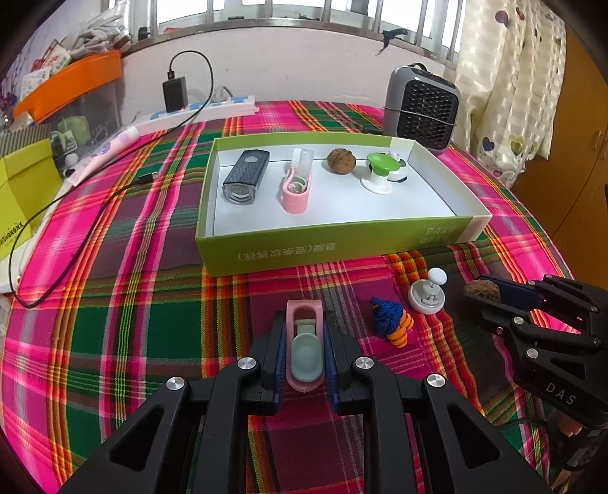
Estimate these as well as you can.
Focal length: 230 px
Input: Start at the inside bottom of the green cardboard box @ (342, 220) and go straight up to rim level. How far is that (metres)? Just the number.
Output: 0.036
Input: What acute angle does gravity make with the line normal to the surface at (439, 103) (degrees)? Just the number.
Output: 87
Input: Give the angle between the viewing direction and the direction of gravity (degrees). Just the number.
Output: 42
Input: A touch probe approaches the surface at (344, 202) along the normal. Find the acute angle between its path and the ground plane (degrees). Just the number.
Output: 88
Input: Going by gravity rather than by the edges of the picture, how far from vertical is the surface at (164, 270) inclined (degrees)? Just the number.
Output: 90
